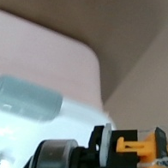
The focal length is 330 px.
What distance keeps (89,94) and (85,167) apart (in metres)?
0.254

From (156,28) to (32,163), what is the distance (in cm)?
34.2

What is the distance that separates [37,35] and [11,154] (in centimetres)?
14.4

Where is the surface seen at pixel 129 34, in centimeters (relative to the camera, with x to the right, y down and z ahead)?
(6.4, -6.9, 45.8)

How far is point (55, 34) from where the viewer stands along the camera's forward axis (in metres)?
0.450

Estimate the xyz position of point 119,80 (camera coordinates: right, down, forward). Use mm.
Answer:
(57, -6, 526)

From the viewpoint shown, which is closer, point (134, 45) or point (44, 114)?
point (44, 114)

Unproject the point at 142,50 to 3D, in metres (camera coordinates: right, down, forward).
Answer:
(0.086, -0.048, 0.479)

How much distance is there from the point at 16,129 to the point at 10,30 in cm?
12.1

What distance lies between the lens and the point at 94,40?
1.547 ft

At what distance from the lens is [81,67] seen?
1.387 feet

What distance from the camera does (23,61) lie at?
38.1 centimetres

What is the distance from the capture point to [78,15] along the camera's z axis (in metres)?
0.443

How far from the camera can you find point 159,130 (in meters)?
0.144

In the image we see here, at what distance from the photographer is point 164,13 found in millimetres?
428

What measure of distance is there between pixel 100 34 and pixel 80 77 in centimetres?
8.7

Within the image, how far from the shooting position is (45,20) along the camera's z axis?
1.487 feet

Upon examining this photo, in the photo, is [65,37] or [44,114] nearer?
[44,114]

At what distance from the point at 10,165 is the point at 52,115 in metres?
0.117

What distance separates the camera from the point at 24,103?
1.096 feet
